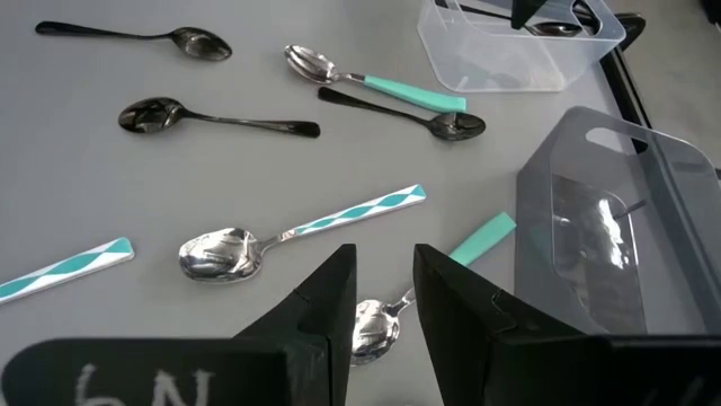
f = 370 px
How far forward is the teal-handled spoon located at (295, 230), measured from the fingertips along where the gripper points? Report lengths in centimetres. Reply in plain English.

Along the tool axis, the teal-handled spoon located at (295, 230) sits beyond the tool tip by 16.4 cm.

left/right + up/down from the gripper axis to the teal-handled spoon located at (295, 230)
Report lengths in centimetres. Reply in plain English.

The sideways and vertical offset from the gripper's axis to the teal-handled spoon located at (295, 230) is 6.0 cm to the left and 6.7 cm down.

